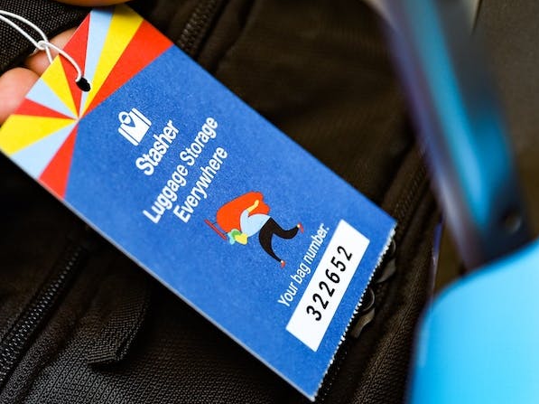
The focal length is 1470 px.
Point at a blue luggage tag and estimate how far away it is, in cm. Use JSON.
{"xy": [203, 192], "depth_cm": 41.6}
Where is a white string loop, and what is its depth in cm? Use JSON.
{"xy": [17, 27], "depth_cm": 42.7}
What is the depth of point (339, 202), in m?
0.430
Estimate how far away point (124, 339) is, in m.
0.425
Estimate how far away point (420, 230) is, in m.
0.451
